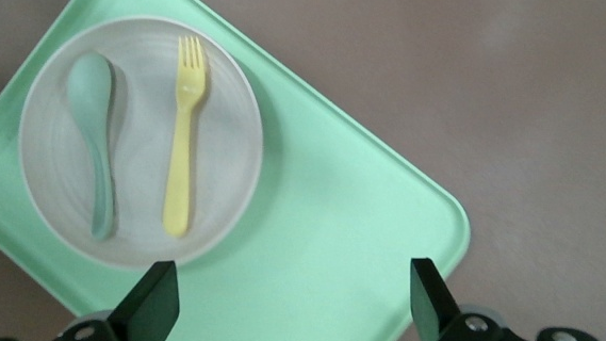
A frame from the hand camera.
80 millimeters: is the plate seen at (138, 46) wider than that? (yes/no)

yes

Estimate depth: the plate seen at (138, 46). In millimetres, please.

approx. 332 millimeters

